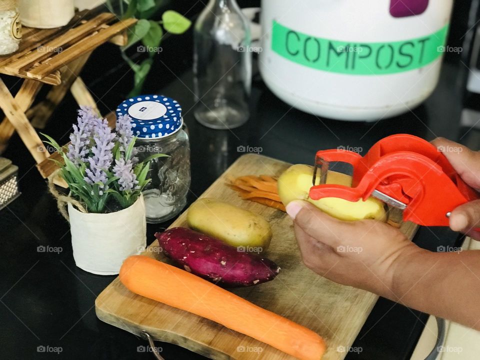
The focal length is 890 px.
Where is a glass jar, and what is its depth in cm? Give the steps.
Location: (165, 141)
Edge pixels: (151, 95), (171, 217)
Size in pixels = √((171 − 151)² + (217 − 95)²) = 124 px
Actual size ≈ 13.2 cm
Distance from the camera = focal length × actual size ÷ size in pixels = 890 × 13.2 ÷ 124 = 94.7 cm
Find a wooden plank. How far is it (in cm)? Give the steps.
Location: (59, 43)
Edge pixels: (8, 70), (113, 14)
Size in pixels = √((113 − 8)² + (70 − 14)²) = 119 px
Actual size ≈ 12.7 cm
Distance from the camera = focal length × actual size ÷ size in pixels = 890 × 12.7 ÷ 119 = 95.0 cm
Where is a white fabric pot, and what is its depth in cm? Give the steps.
Location: (107, 238)
Edge pixels: (74, 252), (146, 221)
Size in pixels = √((146 − 74)² + (252 − 221)²) = 78 px
Actual size ≈ 7.7 cm
Distance from the camera = focal length × actual size ÷ size in pixels = 890 × 7.7 ÷ 78 = 87.9 cm
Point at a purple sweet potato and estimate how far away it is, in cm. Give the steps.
Location: (215, 258)
Edge pixels: (155, 235), (273, 277)
Size in pixels = √((273 − 155)² + (277 − 235)²) = 125 px
Actual size ≈ 12.1 cm
Distance from the camera = focal length × actual size ÷ size in pixels = 890 × 12.1 ÷ 125 = 86.2 cm
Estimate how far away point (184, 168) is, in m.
0.983
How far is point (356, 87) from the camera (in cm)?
106.7
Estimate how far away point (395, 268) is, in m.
0.801
